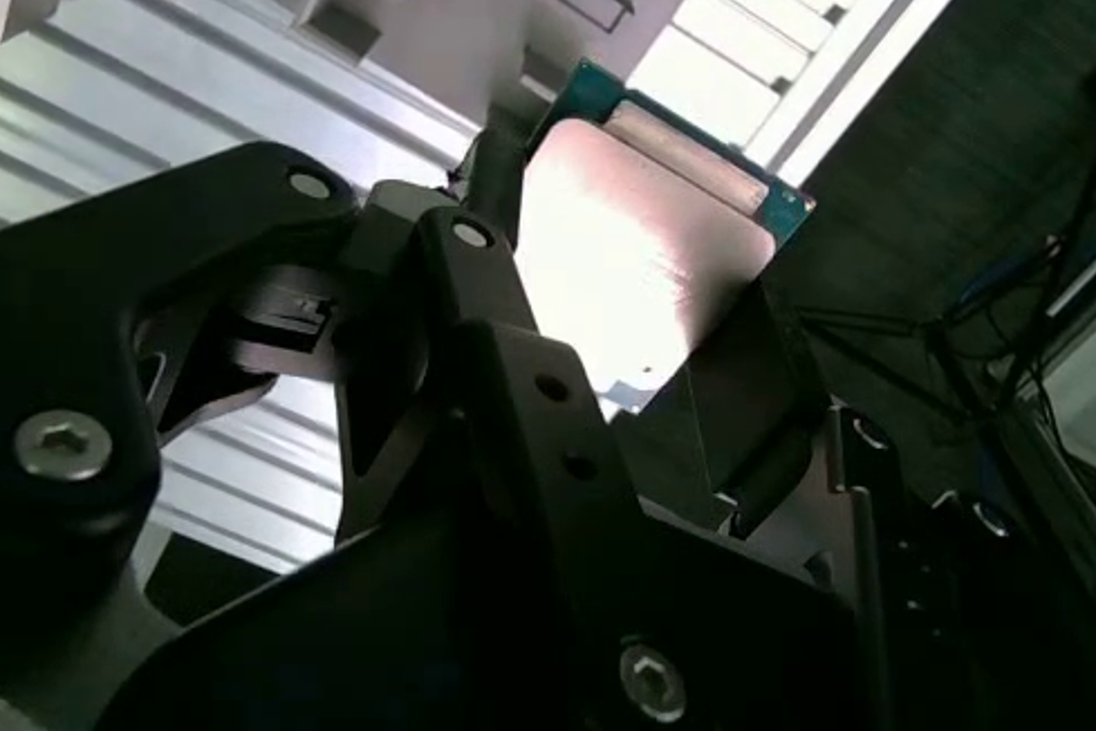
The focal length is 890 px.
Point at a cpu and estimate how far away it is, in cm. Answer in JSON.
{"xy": [639, 225], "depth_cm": 14.2}
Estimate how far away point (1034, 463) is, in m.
1.14
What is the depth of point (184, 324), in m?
0.09
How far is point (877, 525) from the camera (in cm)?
9.4
